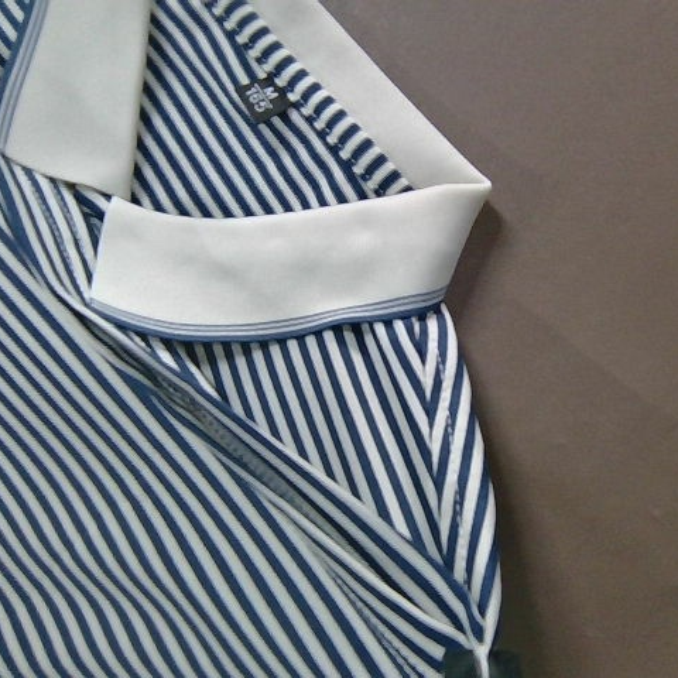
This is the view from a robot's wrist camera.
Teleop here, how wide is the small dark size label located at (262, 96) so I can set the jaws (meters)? about 0.014 m
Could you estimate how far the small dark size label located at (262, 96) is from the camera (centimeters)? about 22.3 cm
